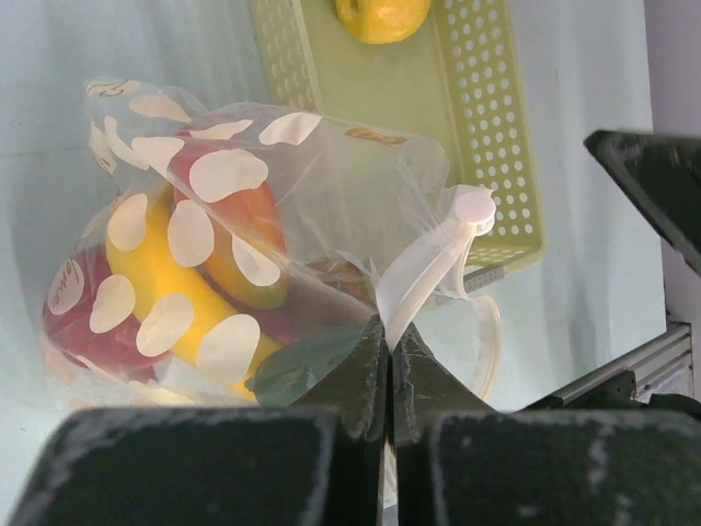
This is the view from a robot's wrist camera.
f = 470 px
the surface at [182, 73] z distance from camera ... 13.5 inches
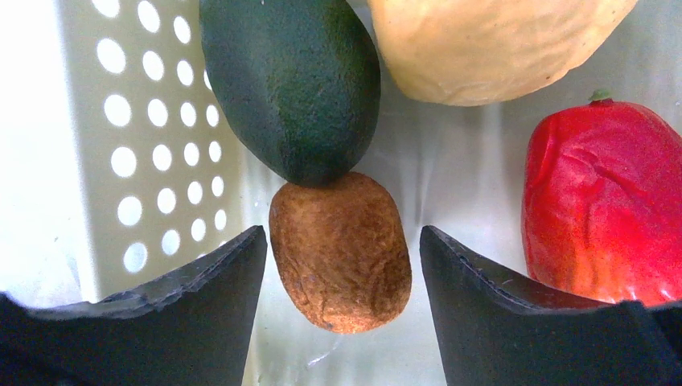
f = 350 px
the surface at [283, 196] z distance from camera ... 5.0 inches
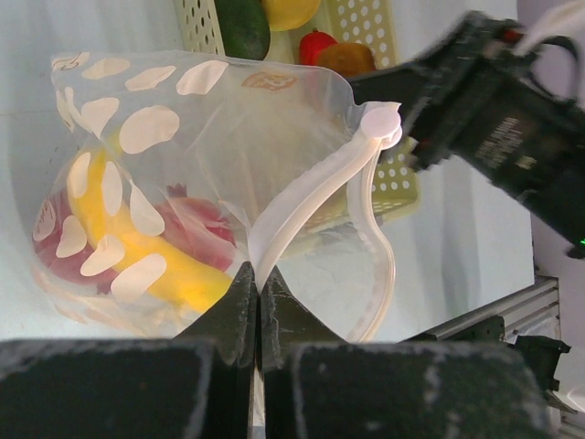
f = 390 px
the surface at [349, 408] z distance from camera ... 1.2 inches
